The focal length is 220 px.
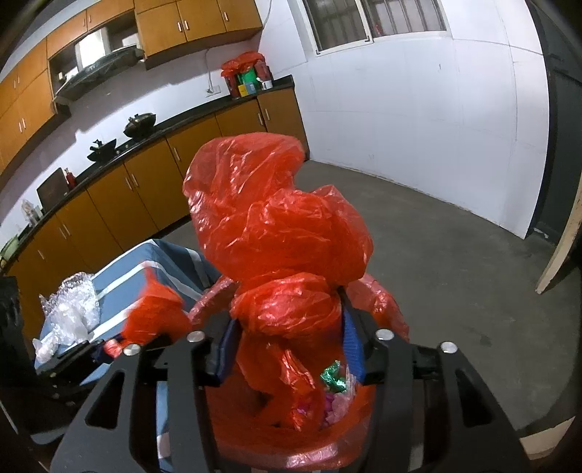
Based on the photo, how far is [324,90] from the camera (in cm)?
141.1

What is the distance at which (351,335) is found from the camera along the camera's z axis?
0.082 metres

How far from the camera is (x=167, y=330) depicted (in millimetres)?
135

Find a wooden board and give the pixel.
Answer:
(560, 251)

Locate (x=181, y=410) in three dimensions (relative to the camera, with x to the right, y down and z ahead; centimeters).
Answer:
(-2.9, 4.6, 4.1)

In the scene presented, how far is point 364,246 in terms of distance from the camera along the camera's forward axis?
107mm

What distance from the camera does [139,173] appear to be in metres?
1.326

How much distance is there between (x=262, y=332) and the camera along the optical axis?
8.8 cm

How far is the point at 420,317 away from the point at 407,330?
1.919 ft

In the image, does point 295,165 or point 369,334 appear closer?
point 369,334

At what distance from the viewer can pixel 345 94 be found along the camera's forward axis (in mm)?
1290

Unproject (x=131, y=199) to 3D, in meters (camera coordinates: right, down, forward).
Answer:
(-1.201, -0.282, 1.360)

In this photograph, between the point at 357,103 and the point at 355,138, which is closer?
the point at 357,103

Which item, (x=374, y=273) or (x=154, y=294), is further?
(x=374, y=273)

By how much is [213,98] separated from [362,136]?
1.488 metres

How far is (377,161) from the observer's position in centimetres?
141.6

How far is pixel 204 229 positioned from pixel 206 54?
8.009 feet

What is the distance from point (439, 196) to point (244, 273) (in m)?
1.384
